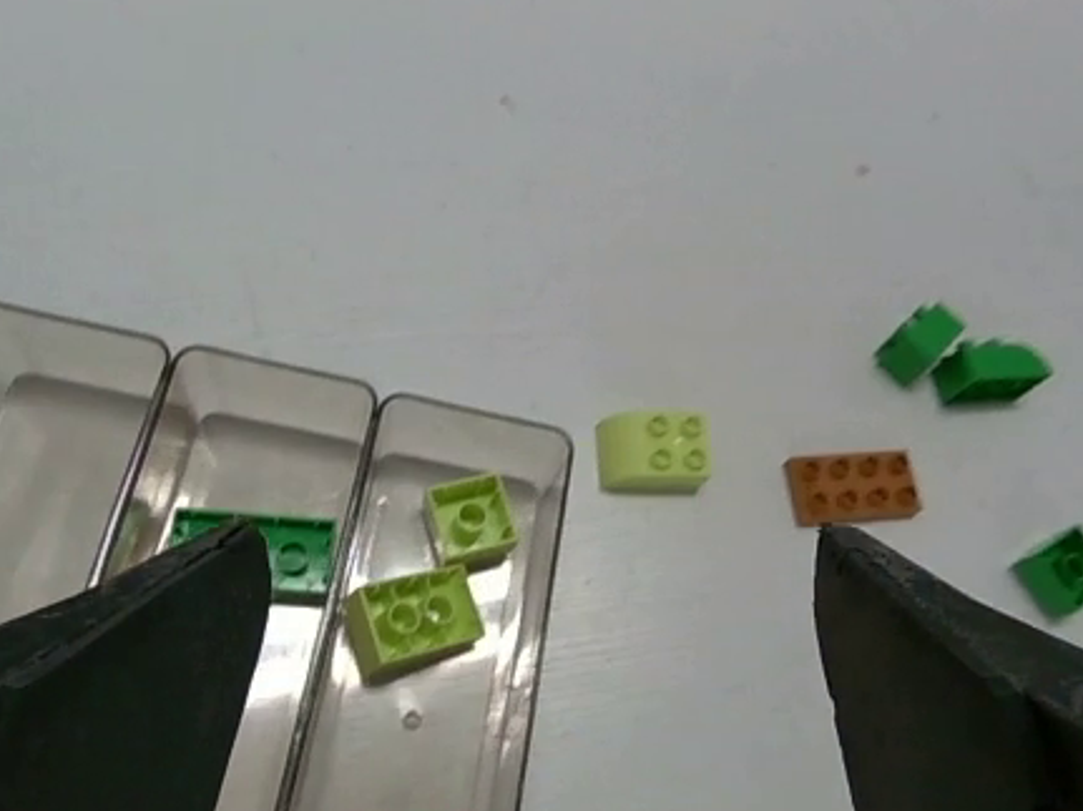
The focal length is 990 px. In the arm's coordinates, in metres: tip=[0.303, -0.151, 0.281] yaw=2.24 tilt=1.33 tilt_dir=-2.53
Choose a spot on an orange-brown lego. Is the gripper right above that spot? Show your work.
Orange-brown lego: pixel (850, 488)
Going straight down, the gripper lands at: (392, 764)
Error right in the image ≈ 0.204 m
Error up in the image ≈ 0.131 m
Image right, in the arm's axes = (cos(yaw), sin(yaw)) = (cos(2.24), sin(2.24)) = (-0.620, 0.784)
Image up, in the arm's axes = (-sin(yaw), cos(yaw)) = (-0.784, -0.620)
Move = error right × image right + error up × image up = 0.204 × (-0.620, 0.784) + 0.131 × (-0.784, -0.620) = (-0.229, 0.079) m
Target = tip + move = (0.303, -0.151) + (-0.229, 0.079) = (0.074, -0.072) m
Length of the move = √((-0.229)² + 0.079²) = 0.242 m
Lined up (within 0.02 m)? 0.242 ≥ 0.02, so no
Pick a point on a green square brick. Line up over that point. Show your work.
Green square brick: pixel (466, 513)
Going straight down, the gripper lands at: (392, 764)
Error right in the image ≈ 0.021 m
Error up in the image ≈ 0.101 m
Image right, in the arm's axes = (cos(yaw), sin(yaw)) = (cos(2.24), sin(2.24)) = (-0.620, 0.784)
Image up, in the arm's axes = (-sin(yaw), cos(yaw)) = (-0.784, -0.620)
Move = error right × image right + error up × image up = 0.021 × (-0.620, 0.784) + 0.101 × (-0.784, -0.620) = (-0.092, -0.046) m
Target = tip + move = (0.303, -0.151) + (-0.092, -0.046) = (0.211, -0.197) m
Length of the move = √((-0.092)² + (-0.046)²) = 0.103 m
Lined up before moving (within 0.02 m)? 0.103 ≥ 0.02, so no
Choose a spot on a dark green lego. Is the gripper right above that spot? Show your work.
Dark green lego: pixel (1061, 576)
Going straight down, the gripper lands at: (392, 764)
Error right in the image ≈ 0.305 m
Error up in the image ≈ 0.092 m
Image right, in the arm's axes = (cos(yaw), sin(yaw)) = (cos(2.24), sin(2.24)) = (-0.620, 0.784)
Image up, in the arm's axes = (-sin(yaw), cos(yaw)) = (-0.784, -0.620)
Move = error right × image right + error up × image up = 0.305 × (-0.620, 0.784) + 0.092 × (-0.784, -0.620) = (-0.261, 0.182) m
Target = tip + move = (0.303, -0.151) + (-0.261, 0.182) = (0.042, 0.031) m
Length of the move = √((-0.261)² + 0.182²) = 0.318 m
Lined up (within 0.02 m)? 0.318 ≥ 0.02, so no
